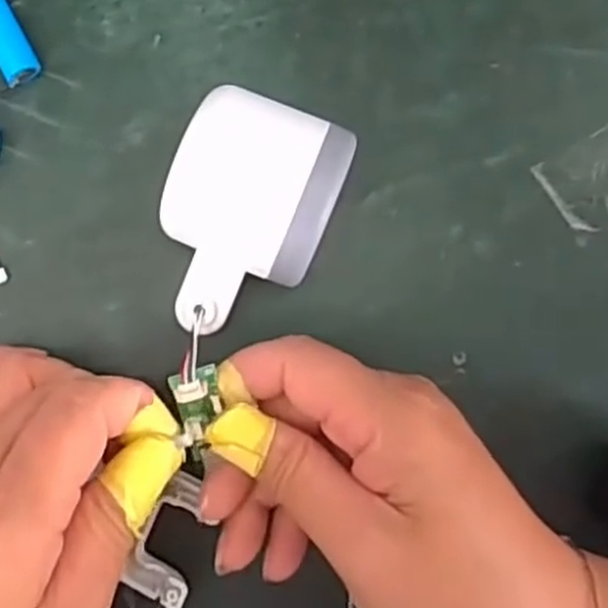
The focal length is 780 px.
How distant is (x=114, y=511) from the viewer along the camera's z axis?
9.45 inches

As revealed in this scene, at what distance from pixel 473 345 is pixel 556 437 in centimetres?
4.5

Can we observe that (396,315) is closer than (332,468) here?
No

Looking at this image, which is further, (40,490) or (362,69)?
(362,69)

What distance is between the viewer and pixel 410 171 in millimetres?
309

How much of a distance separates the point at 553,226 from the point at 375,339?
8.5 cm

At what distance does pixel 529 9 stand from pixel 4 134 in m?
0.220

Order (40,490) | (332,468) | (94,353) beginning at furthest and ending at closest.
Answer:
(94,353)
(332,468)
(40,490)

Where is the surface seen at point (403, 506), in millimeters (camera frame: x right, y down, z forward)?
(28, 56, 239)

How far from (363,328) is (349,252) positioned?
2.9cm

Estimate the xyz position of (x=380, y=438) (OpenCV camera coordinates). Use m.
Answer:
(0.022, 0.038, 0.241)

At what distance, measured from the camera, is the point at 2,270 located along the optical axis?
292 mm

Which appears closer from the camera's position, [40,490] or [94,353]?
[40,490]

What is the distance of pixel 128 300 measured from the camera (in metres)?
0.300

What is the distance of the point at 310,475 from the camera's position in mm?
247

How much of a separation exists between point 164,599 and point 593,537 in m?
0.155

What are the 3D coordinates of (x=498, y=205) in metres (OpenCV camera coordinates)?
(0.077, -0.041, 0.314)

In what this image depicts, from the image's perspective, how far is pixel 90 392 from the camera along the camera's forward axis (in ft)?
0.770

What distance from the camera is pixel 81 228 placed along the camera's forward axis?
29.6 centimetres

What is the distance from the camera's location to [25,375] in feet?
0.836

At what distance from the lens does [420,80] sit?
30.9 cm

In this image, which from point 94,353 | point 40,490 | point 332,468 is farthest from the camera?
point 94,353

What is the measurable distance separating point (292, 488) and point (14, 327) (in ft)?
0.403
